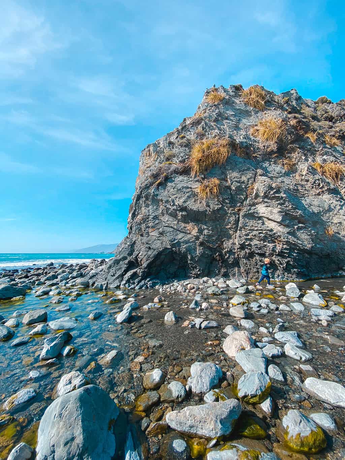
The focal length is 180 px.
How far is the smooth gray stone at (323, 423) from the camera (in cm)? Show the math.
Edges: (312, 412), (335, 432)
Physical size ~ 39.1 cm
Apparent size = sqrt((335 - 312)**2 + (432 - 412)**2) = 30 px
Depth = focal length * physical size / apparent size = 180 * 39.1 / 30 = 234.6 cm
